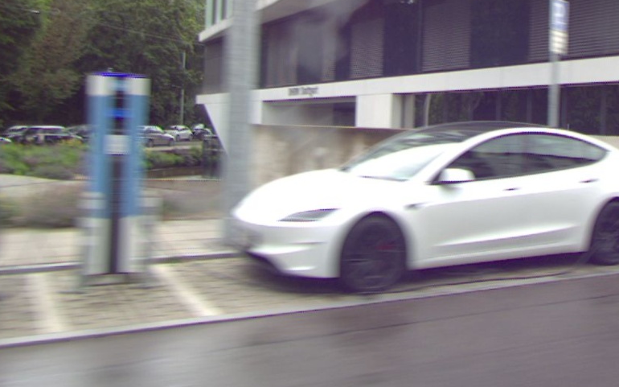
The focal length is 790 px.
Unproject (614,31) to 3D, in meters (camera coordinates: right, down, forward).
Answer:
(6.61, -3.33, 16.20)

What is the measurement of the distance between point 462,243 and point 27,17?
52904 millimetres

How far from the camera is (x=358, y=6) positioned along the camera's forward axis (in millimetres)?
28603

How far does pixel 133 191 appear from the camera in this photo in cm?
699

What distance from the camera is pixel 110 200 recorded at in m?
7.17

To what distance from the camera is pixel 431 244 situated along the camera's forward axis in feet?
23.8

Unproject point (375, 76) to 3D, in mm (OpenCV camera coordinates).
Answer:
(2233, -3752, 26213)

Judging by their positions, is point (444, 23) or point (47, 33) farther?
point (47, 33)

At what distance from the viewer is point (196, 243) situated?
27.7 feet

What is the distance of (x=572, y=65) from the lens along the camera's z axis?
1702cm

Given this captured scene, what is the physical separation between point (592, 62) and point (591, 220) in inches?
376

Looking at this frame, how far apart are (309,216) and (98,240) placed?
1.83 metres

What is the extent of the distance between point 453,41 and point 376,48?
5224 millimetres

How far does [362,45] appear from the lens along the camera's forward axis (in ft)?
92.2

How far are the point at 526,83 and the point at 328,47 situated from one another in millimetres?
12885

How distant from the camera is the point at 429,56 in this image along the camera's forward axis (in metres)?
23.5

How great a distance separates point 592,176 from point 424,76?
15.7 metres

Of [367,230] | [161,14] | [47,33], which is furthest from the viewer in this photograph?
[161,14]

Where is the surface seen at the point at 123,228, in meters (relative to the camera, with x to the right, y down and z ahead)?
(-1.59, 0.28, 7.32)

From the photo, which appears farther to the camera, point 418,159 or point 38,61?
point 38,61

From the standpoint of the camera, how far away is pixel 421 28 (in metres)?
24.0

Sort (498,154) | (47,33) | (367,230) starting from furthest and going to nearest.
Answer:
(47,33) > (498,154) > (367,230)
